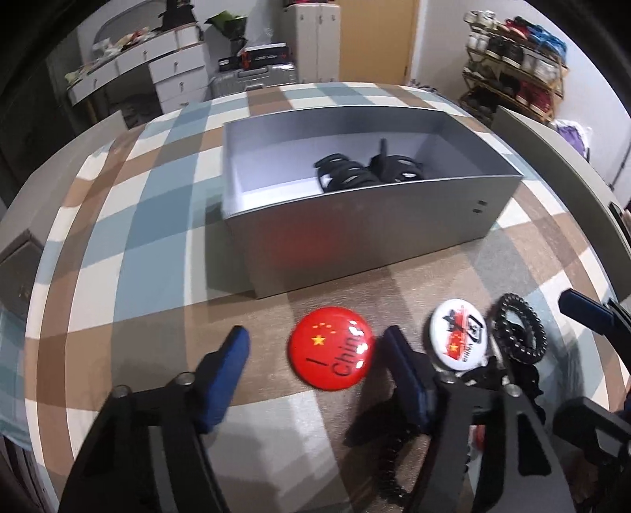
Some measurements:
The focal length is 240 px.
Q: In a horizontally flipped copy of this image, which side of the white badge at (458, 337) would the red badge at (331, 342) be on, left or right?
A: right
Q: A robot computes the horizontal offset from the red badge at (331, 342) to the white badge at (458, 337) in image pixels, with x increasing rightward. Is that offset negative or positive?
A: positive
